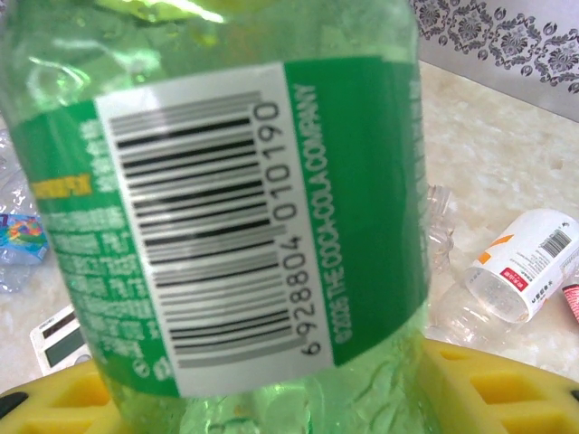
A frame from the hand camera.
When you look at this picture and think about how far things are from the camera, which would you say is nearer, point (34, 278) or the green bottle at (270, 226)?
[A] point (34, 278) [B] the green bottle at (270, 226)

[B]

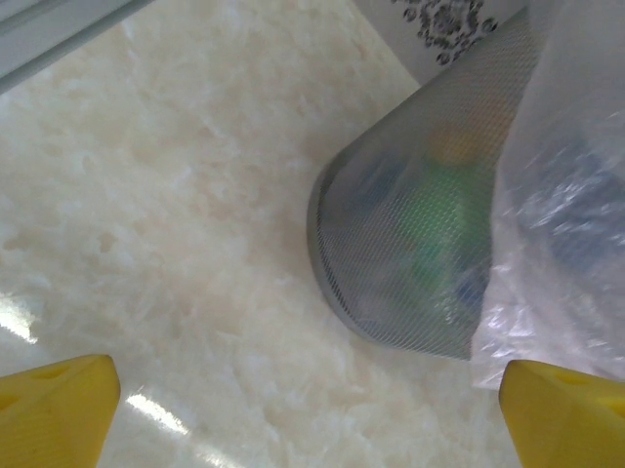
When you look at this picture and think about how far things are from the camera, which would you say is nearer, point (22, 325) or the table at (194, 244)?
[A] point (22, 325) [B] the table at (194, 244)

[A]

